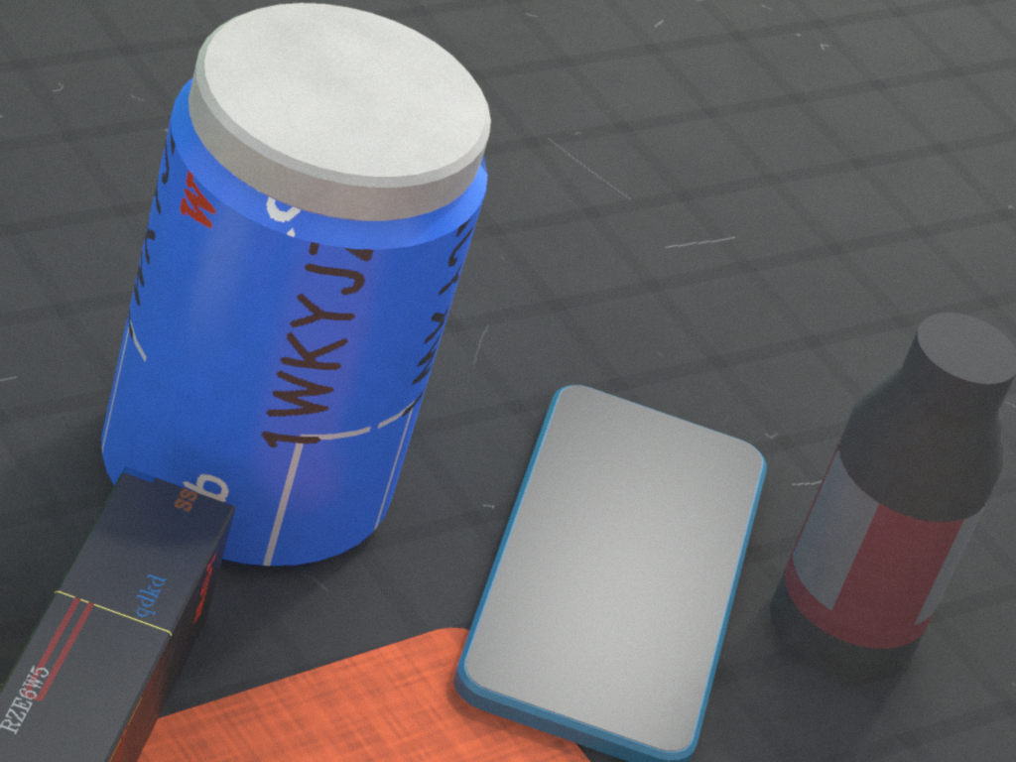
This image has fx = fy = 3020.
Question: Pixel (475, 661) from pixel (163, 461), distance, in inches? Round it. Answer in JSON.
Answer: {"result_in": 4}

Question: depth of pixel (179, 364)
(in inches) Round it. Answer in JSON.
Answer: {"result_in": 33}

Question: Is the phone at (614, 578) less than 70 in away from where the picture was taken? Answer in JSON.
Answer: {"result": true}

